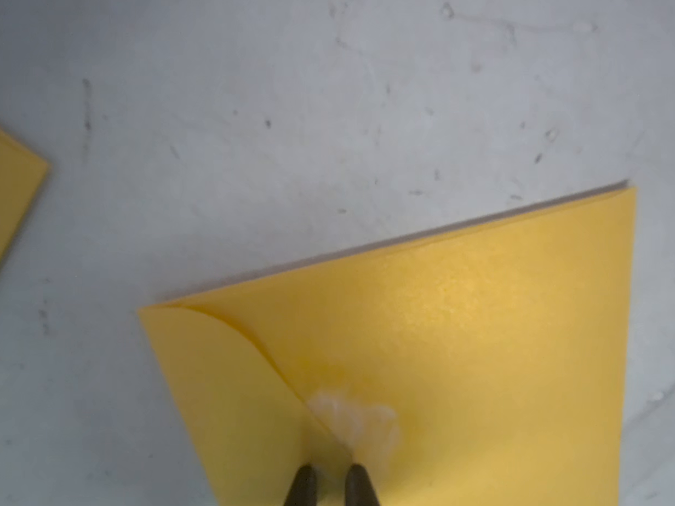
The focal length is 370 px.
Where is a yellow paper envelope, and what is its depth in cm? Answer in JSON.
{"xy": [460, 333], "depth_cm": 8.7}
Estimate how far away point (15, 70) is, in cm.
6.4
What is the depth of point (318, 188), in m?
0.07
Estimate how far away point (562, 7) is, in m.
0.07
